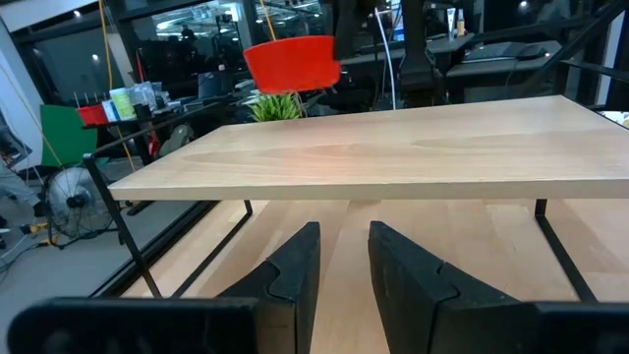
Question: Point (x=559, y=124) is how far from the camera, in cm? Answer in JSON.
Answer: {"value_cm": 24.7}

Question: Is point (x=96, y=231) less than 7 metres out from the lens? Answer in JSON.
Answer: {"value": true}

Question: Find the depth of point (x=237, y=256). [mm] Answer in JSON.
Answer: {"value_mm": 412}

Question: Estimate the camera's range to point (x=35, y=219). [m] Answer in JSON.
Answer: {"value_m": 2.961}

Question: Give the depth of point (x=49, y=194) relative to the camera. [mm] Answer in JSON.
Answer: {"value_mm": 2544}

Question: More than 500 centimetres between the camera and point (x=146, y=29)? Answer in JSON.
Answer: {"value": false}

